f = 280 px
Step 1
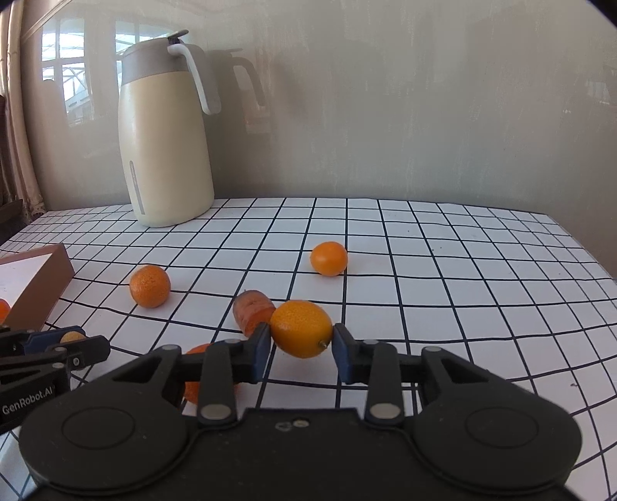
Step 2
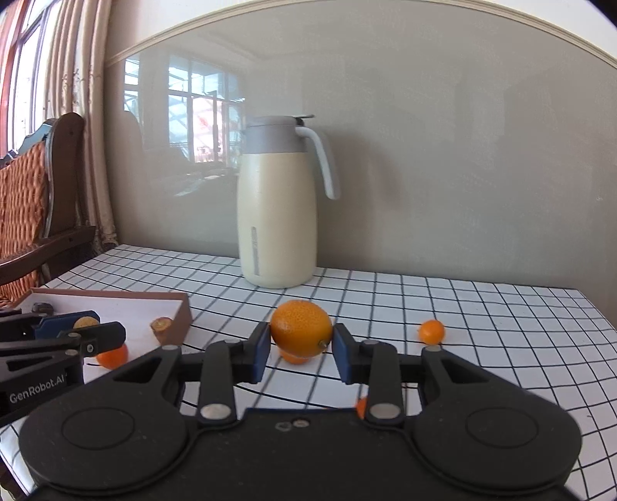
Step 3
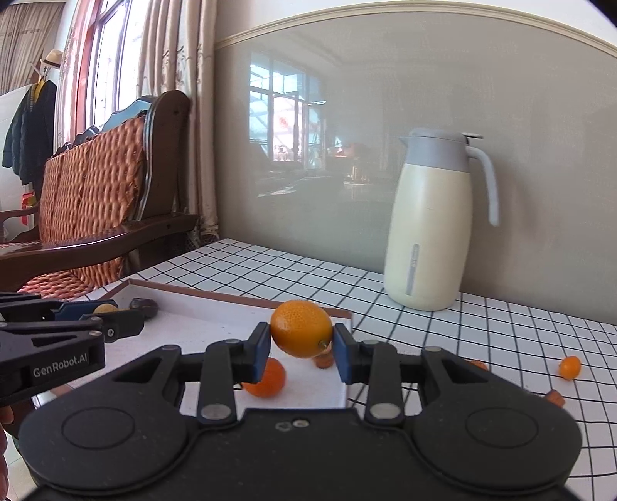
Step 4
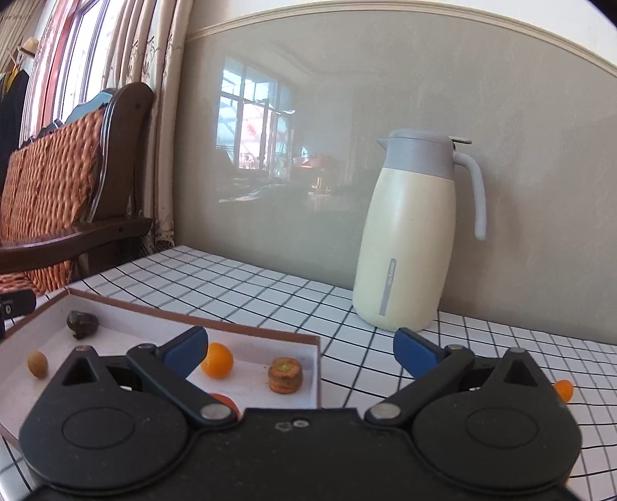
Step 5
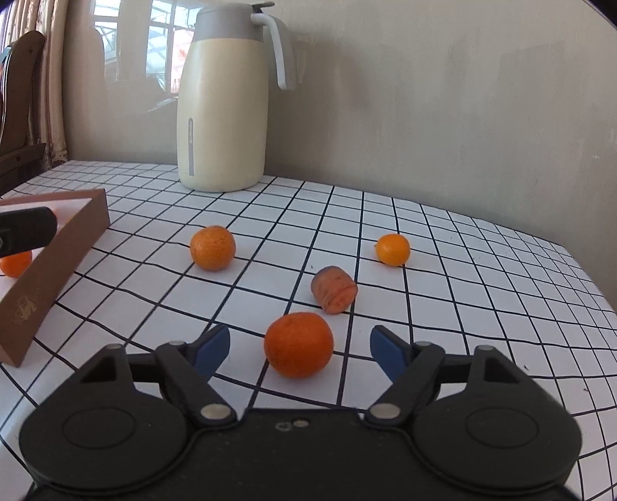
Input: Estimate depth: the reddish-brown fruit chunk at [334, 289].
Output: Roughly 20 centimetres
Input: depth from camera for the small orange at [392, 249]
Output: Roughly 26 centimetres
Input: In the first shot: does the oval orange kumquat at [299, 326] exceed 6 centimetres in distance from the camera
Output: Yes
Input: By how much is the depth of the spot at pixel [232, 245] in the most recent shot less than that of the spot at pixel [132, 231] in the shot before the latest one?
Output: 34 centimetres
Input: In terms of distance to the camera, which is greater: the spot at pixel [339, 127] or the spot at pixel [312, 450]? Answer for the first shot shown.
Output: The spot at pixel [339, 127]
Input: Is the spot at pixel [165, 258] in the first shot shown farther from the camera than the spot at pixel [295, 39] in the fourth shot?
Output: No
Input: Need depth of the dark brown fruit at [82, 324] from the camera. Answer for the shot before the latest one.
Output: Roughly 26 centimetres
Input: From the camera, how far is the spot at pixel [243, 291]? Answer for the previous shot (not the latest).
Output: Roughly 46 centimetres
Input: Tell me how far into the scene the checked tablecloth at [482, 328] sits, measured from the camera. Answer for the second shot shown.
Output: Roughly 34 centimetres
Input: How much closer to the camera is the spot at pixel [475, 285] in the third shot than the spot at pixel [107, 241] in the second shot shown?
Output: 22 centimetres
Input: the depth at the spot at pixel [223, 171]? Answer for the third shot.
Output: Roughly 73 centimetres
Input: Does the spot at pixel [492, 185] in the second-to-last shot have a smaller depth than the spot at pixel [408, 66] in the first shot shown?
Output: No
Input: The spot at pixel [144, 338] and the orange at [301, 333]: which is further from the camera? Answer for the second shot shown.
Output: The spot at pixel [144, 338]
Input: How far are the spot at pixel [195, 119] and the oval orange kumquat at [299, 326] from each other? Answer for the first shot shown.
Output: Roughly 34 centimetres
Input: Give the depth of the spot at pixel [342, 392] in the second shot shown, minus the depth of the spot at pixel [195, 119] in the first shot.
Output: -8 centimetres
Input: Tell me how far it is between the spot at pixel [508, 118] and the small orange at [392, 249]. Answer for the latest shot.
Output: Roughly 35 centimetres
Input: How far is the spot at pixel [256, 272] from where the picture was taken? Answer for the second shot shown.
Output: Roughly 46 centimetres
